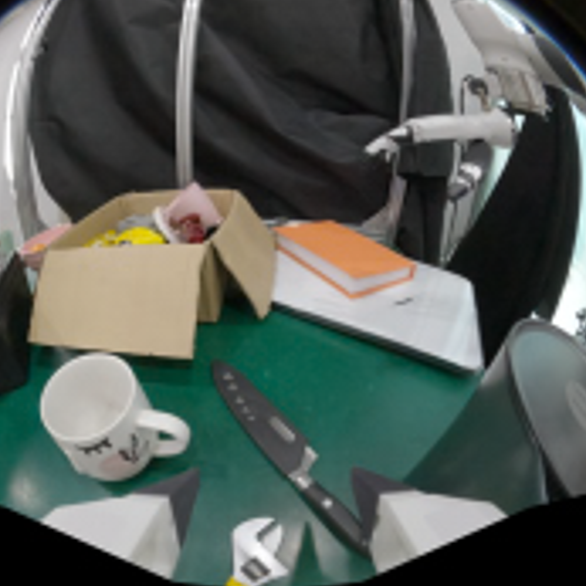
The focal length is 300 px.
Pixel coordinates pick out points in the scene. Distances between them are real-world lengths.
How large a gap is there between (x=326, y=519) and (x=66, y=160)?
0.942 m

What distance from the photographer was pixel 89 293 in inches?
11.12

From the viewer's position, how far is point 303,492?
7.98 inches

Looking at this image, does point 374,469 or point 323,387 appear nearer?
point 374,469

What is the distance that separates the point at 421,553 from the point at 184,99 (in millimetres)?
699

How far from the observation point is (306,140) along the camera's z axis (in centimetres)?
57.8

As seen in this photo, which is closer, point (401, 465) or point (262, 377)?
point (401, 465)

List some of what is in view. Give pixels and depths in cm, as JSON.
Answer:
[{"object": "knife", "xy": [289, 452], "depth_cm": 23.4}, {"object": "wrench", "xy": [255, 550], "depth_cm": 15.2}, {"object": "green table", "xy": [398, 404], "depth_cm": 30.0}]

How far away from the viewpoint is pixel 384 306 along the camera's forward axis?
0.432 meters

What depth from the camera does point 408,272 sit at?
0.497 meters

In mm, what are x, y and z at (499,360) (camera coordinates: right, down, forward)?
(96, 27, 109)

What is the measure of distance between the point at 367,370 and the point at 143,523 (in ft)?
1.019

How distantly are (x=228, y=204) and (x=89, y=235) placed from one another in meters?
0.254

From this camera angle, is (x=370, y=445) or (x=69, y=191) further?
(x=69, y=191)

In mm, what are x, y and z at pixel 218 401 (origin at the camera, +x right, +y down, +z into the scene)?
(-77, 112, 285)

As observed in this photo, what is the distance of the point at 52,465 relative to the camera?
177mm

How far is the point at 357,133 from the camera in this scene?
2.027 feet

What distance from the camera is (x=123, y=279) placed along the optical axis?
0.293 meters
